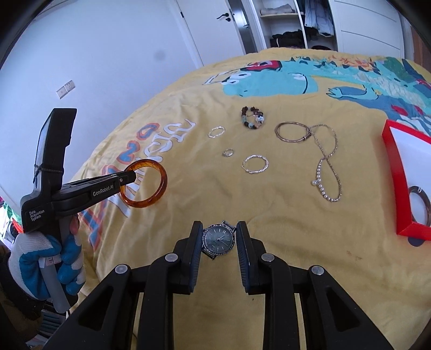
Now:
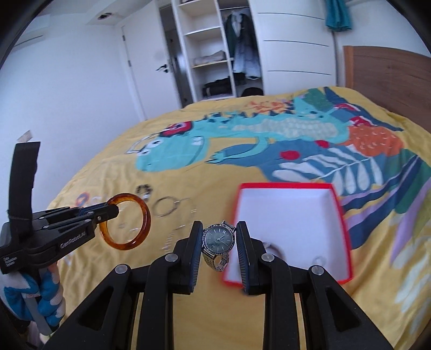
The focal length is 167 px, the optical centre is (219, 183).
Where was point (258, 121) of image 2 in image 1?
[353, 73]
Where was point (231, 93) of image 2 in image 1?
[303, 47]
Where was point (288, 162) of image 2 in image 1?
[402, 115]
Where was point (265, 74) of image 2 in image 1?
[338, 34]
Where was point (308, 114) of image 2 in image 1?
[393, 80]
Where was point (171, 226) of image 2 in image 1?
[314, 154]
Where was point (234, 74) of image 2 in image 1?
[306, 28]
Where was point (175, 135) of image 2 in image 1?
[265, 69]
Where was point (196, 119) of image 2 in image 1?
[283, 59]
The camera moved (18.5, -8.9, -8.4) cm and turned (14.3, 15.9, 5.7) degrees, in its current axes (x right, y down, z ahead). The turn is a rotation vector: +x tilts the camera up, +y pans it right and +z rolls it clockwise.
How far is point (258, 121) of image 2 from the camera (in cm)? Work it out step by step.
Match in image 1: (353, 73)
Lens distortion: too large to triangulate
Depth ~ 68.8 cm
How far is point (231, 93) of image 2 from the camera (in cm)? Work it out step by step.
Match in image 1: (303, 47)
Lens distortion: too large to triangulate
Depth ~ 147.4 cm
